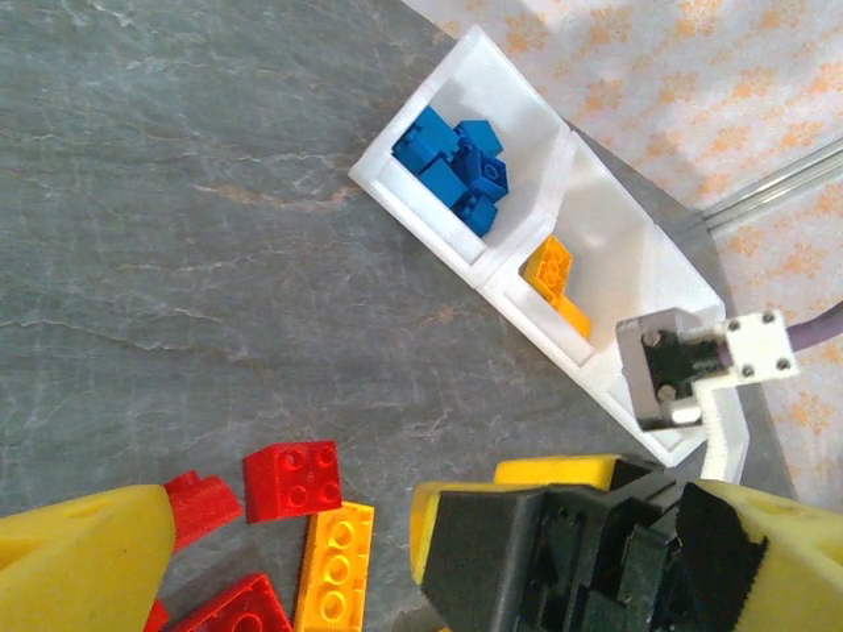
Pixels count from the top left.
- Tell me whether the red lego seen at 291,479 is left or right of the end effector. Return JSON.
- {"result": "left"}
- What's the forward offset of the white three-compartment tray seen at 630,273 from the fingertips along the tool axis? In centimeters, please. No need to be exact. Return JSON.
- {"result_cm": 35}
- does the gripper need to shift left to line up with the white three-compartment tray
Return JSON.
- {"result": false}
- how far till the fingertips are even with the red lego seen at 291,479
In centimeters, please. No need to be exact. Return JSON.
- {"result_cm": 10}
